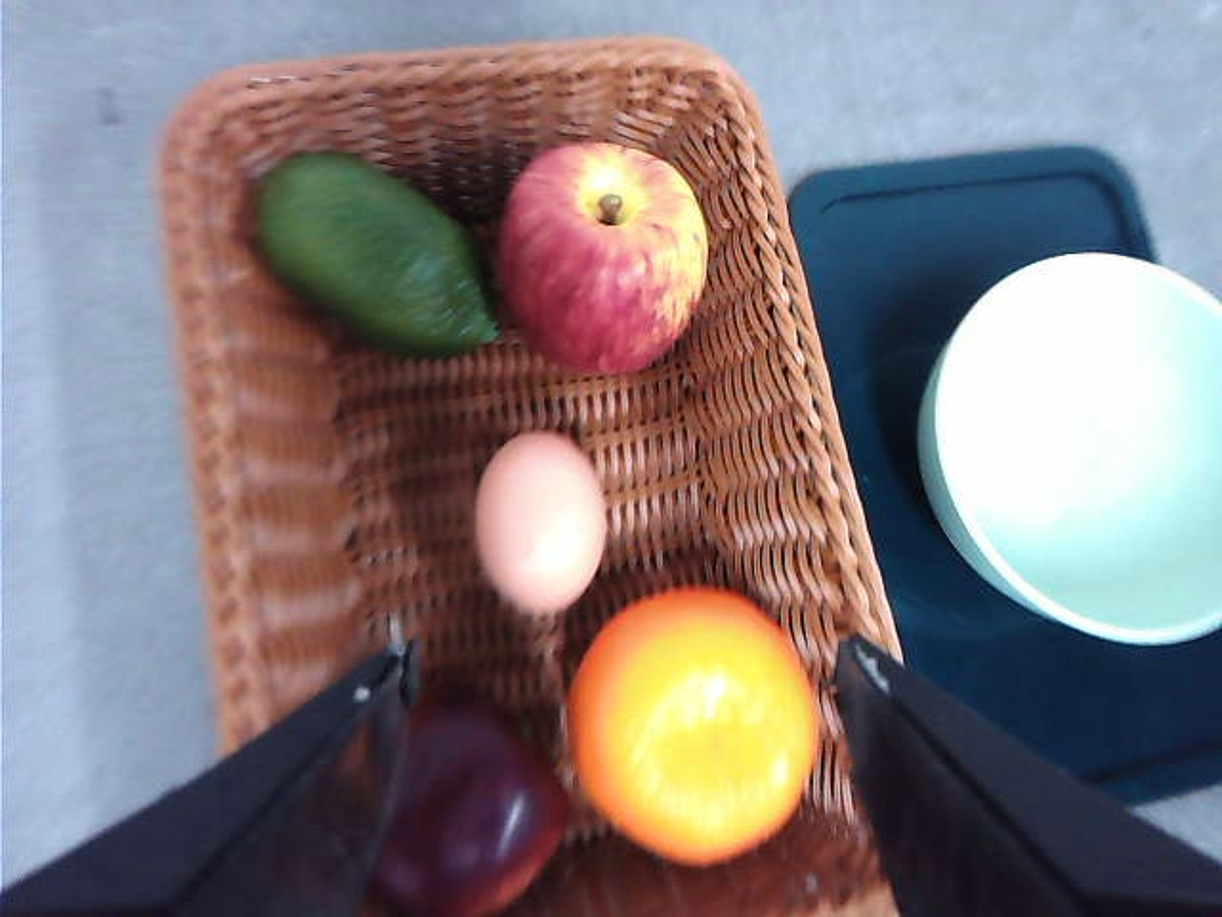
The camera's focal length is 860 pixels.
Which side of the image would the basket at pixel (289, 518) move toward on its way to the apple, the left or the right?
right

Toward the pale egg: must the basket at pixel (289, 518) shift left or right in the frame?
right

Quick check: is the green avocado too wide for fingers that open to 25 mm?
yes

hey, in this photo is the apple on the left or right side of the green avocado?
right

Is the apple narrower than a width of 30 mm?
no

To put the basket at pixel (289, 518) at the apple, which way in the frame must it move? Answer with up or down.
up

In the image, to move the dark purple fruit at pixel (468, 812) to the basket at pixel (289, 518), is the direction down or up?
up

